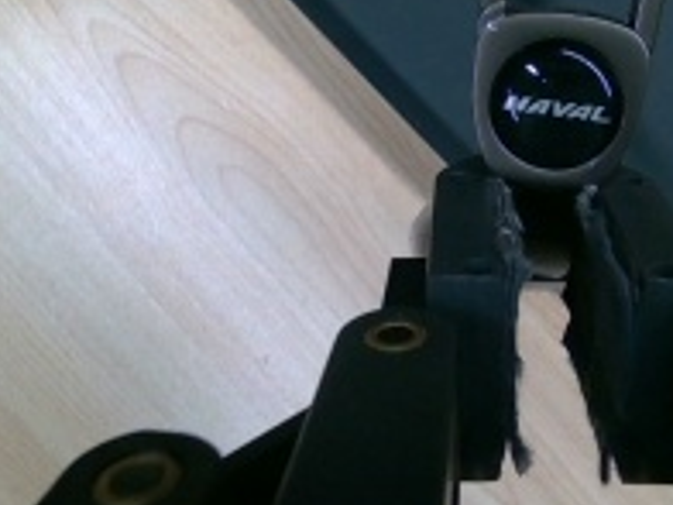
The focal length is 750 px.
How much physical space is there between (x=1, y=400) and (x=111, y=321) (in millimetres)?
45

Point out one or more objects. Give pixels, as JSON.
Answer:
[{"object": "grey metal carabiner keychain", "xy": [568, 94]}]

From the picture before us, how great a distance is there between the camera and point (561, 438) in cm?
24.9

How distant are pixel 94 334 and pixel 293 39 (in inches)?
4.69

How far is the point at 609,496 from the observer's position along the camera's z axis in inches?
9.77

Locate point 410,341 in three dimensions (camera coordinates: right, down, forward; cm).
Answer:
(0.7, 0.8, 7.2)

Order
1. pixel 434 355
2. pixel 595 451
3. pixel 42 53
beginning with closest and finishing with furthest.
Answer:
pixel 434 355 → pixel 595 451 → pixel 42 53

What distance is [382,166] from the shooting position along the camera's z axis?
252 mm

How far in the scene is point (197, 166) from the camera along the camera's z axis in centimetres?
26.2

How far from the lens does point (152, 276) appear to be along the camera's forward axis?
26.6 centimetres

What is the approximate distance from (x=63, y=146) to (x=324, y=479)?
9.27 inches

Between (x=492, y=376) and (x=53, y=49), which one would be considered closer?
(x=492, y=376)

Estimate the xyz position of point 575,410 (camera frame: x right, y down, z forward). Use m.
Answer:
(0.081, 0.054, 0.248)

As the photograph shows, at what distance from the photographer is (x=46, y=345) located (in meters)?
0.273

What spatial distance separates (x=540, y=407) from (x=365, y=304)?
2.71 inches

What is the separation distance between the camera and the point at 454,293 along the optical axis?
0.076m

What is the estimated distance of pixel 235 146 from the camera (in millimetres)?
259

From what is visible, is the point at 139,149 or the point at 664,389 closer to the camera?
the point at 664,389
